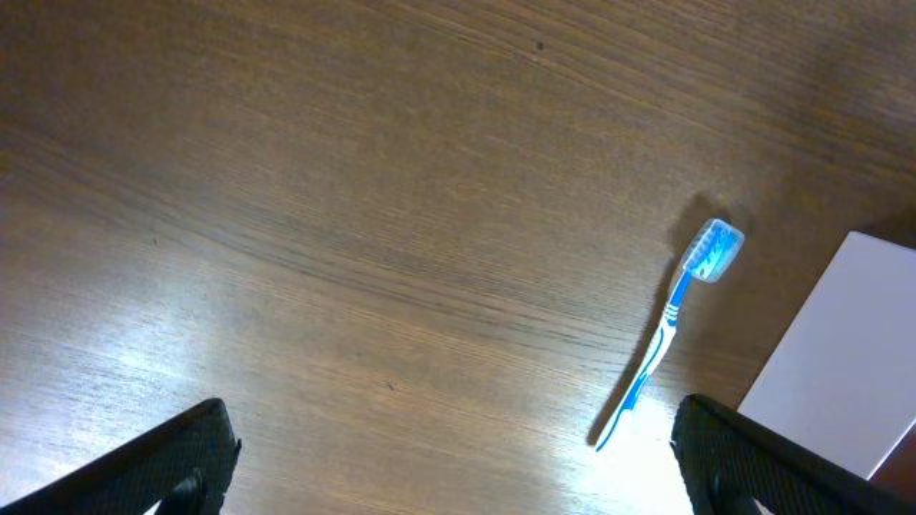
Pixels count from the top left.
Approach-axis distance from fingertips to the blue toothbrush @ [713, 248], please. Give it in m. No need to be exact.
0.18

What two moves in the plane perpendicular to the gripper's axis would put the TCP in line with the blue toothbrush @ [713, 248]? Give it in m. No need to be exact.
0.15 right; 0.04 down

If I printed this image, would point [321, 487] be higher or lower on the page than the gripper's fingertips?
lower

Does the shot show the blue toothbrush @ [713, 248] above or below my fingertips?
above

